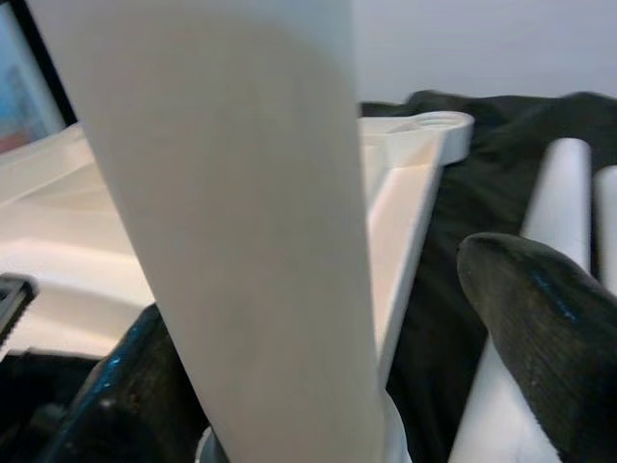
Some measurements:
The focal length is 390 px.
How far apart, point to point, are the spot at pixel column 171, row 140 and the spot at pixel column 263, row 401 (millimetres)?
43
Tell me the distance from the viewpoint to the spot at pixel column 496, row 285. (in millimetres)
79
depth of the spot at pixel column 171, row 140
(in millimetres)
57
